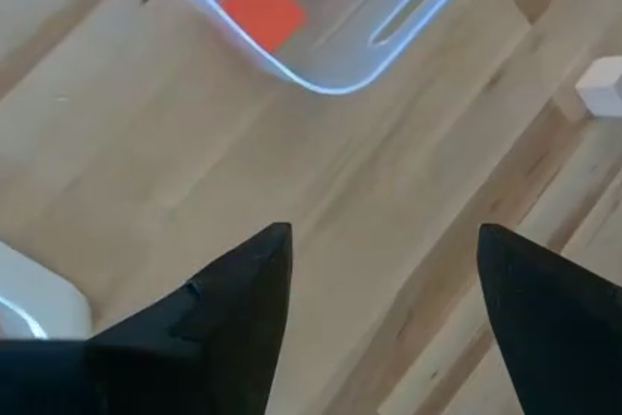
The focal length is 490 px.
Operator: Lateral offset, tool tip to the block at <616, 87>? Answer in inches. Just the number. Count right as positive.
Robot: +6.3
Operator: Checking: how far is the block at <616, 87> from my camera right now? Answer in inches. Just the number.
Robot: 12.1
